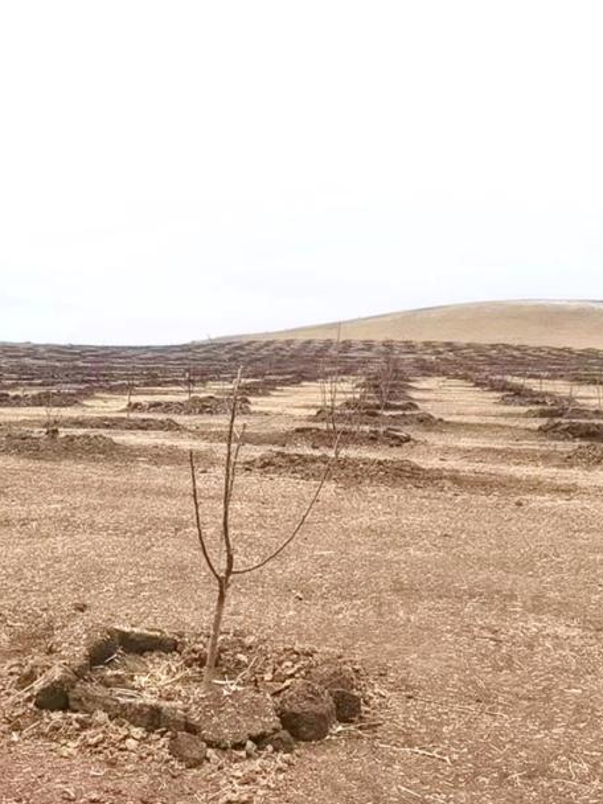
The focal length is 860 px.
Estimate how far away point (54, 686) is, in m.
4.973
